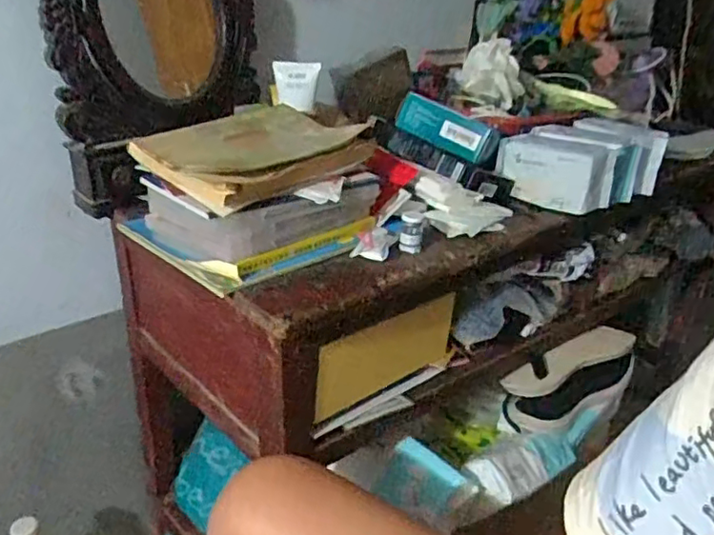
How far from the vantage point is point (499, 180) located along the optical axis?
763mm

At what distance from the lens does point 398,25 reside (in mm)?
1171

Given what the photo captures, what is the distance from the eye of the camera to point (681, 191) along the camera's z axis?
3.525ft

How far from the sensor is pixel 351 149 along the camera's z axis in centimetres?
61.5

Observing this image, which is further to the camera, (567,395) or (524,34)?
(524,34)

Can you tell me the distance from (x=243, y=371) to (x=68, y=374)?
35.3 cm

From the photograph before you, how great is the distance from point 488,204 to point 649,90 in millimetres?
763

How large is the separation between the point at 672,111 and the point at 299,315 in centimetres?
111.5

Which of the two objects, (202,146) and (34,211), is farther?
(34,211)

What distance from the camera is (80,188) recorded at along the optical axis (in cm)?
68.5

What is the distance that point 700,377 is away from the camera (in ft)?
0.909

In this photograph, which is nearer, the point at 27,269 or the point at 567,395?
the point at 27,269

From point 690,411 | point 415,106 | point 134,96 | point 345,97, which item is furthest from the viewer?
point 345,97

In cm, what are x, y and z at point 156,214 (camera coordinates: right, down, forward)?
(-19.6, -5.2, 58.9)

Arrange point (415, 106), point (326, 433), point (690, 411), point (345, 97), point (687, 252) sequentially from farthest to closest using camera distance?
point (687, 252), point (345, 97), point (415, 106), point (326, 433), point (690, 411)

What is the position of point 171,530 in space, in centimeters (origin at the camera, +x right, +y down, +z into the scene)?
(-27.9, 39.5, 90.4)

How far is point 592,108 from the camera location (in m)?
0.892

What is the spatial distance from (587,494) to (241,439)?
37.5cm

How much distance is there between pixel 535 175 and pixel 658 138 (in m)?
0.199

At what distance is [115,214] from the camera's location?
0.696m

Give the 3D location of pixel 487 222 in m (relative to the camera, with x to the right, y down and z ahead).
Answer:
(0.146, -0.051, 0.696)

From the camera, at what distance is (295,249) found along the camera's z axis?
0.576 m

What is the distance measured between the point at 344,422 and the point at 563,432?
0.363 m
